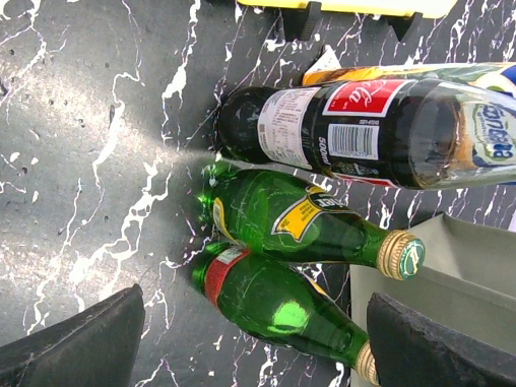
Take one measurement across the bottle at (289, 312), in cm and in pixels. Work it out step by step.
Actual size ≈ 5.5 cm
Opposite edges: (276, 345), (305, 277)
Size in the image = √((305 - 276)² + (345 - 277)²) = 74 px
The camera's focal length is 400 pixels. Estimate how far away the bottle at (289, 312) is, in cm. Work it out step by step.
Depth = focal length × actual size / size in the image = 400 × 5.5 / 74 = 29.7 cm
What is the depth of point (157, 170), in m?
0.316
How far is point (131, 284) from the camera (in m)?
0.328
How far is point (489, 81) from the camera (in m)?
0.240
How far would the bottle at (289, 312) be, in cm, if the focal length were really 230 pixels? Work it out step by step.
Depth = focal length × actual size / size in the image = 230 × 5.5 / 74 = 17.1 cm
